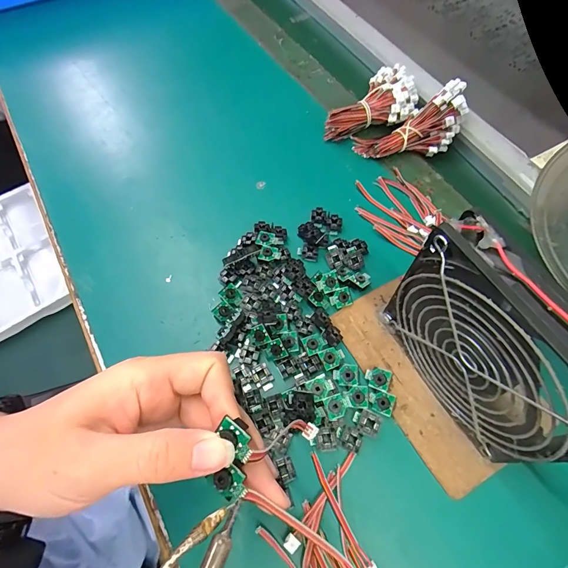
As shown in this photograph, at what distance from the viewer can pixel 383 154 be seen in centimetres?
35.3

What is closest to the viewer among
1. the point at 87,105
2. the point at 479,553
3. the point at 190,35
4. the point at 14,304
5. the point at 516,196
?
the point at 479,553

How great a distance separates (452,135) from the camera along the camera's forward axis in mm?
348

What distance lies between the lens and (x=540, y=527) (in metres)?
0.218

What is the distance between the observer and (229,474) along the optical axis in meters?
0.145

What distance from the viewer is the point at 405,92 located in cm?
34.9

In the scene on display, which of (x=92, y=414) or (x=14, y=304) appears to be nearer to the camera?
(x=92, y=414)

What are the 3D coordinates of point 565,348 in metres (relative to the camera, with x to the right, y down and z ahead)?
(0.115, 0.027, 0.145)

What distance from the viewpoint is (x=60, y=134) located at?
0.395 m

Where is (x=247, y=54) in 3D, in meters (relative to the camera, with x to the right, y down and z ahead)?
(-0.045, -0.283, 0.438)

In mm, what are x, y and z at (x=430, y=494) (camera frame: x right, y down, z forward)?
(93, 134, 226)

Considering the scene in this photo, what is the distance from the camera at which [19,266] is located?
617mm

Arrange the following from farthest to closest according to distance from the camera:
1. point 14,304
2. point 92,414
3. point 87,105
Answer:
point 14,304 > point 87,105 > point 92,414

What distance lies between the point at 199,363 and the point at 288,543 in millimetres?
132

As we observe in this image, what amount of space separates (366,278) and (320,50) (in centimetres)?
35.5

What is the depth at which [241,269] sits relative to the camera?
0.966 feet

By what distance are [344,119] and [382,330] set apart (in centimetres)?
21.8

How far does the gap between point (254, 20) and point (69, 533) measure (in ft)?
2.087

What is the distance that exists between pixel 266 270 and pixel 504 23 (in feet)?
1.605

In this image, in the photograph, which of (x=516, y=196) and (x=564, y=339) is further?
(x=516, y=196)

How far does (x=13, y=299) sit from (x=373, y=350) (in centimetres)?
60.6

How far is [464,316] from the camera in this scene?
18.5 cm

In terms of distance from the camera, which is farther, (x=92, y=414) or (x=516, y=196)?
(x=516, y=196)
